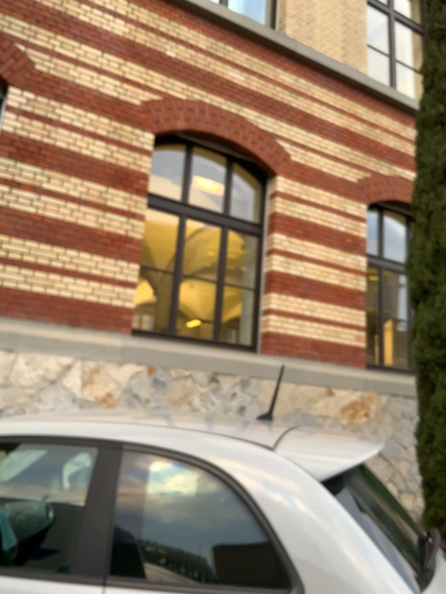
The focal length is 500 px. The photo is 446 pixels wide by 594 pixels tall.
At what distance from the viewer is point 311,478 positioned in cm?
145

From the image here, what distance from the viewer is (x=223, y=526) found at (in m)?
2.13

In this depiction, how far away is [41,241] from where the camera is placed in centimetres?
493

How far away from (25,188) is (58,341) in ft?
5.14

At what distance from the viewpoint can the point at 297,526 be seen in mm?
1351

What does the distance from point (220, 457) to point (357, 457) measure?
16.4 inches

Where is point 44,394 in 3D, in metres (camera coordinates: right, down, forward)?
(-1.61, 0.94, 4.55)

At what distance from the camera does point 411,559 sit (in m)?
1.52

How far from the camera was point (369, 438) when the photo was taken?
1.65 metres

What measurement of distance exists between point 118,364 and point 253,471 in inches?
145

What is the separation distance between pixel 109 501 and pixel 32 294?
3.63m

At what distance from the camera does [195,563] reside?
85.4 inches

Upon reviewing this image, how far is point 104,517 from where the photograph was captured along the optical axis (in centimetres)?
146

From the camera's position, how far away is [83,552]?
1.43m

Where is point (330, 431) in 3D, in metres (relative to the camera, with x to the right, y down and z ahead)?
(0.36, 0.47, 1.68)

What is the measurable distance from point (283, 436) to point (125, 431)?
506 millimetres

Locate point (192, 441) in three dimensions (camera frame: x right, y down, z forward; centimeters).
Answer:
(-9, 47, 157)
